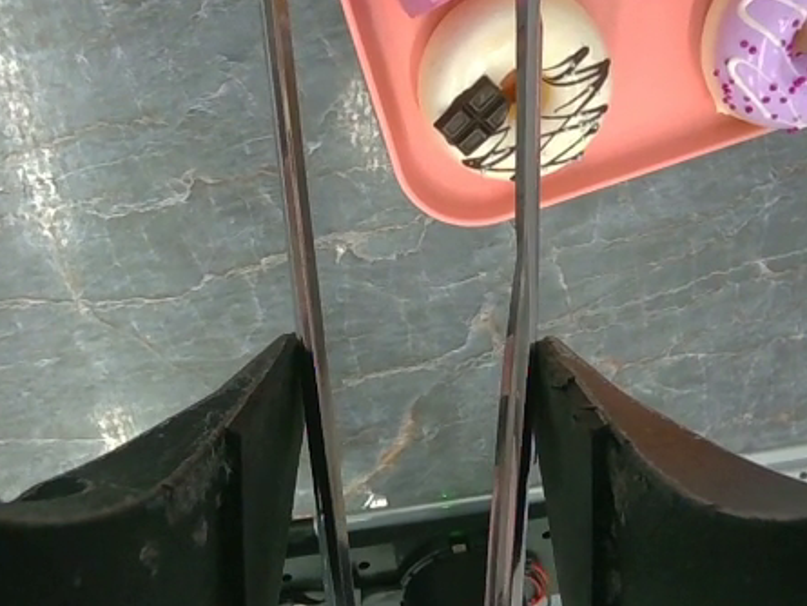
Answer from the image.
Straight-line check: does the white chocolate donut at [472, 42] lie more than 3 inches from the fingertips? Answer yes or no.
Yes.
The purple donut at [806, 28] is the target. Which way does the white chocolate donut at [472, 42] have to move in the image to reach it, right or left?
Right.
